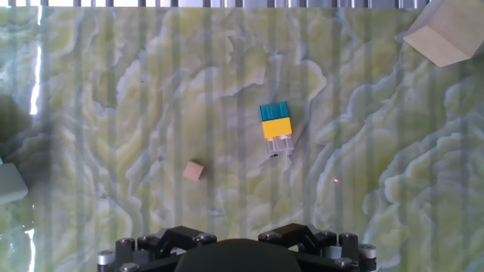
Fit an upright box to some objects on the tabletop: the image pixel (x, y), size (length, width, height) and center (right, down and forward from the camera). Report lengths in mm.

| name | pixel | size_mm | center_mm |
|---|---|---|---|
| yellow and teal block | [276, 124] | [61, 33, 32] | [41, -8, 411] |

